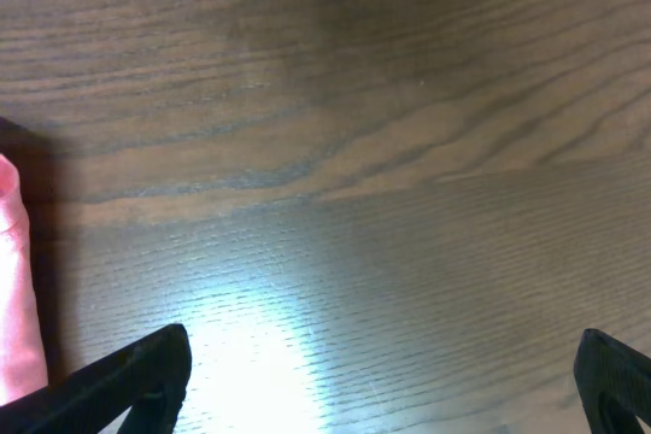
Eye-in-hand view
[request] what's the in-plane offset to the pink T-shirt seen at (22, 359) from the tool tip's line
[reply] Left 19.9 cm / down 9.0 cm
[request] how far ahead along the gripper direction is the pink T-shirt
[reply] Roughly 8.8 cm
